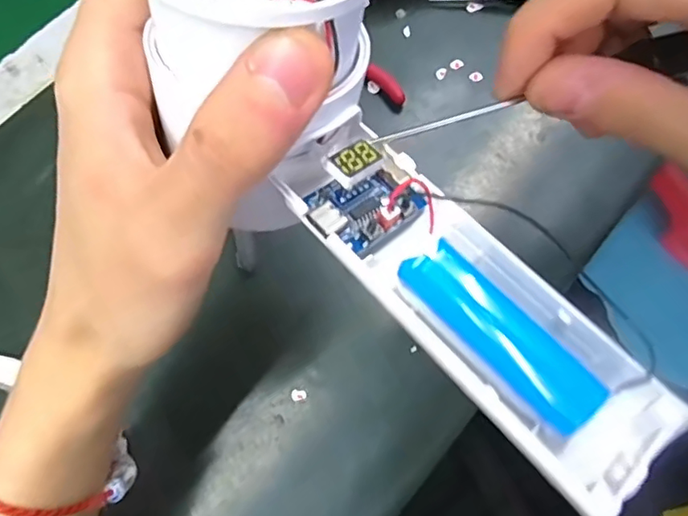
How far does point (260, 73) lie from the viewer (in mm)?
111

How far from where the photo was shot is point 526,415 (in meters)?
0.126

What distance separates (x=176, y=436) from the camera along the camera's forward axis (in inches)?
10.96

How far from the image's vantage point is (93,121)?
135 mm

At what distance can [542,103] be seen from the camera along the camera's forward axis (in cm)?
15.4

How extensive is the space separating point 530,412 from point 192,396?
0.648 feet

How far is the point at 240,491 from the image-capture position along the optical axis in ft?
0.902

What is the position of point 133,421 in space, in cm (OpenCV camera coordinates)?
(-10.2, 7.7, 27.5)

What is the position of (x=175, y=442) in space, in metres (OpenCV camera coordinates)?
(-0.082, 0.087, 0.278)

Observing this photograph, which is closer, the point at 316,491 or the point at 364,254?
the point at 364,254

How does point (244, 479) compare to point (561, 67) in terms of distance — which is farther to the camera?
point (244, 479)

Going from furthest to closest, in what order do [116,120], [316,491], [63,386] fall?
1. [316,491]
2. [63,386]
3. [116,120]

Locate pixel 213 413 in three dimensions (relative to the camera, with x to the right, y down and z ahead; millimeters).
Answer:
(-65, 75, 282)

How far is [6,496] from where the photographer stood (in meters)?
0.163

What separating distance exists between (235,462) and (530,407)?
19.1 cm

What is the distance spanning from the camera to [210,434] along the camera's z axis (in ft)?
0.922

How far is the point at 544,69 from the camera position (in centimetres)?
14.8

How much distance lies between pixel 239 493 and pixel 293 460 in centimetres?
3.0

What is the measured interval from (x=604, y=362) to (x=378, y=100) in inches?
9.26

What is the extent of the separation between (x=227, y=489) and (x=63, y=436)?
0.428 feet

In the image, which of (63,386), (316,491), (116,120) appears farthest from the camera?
(316,491)

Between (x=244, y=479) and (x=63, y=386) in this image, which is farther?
(x=244, y=479)

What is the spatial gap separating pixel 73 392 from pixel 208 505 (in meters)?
0.138
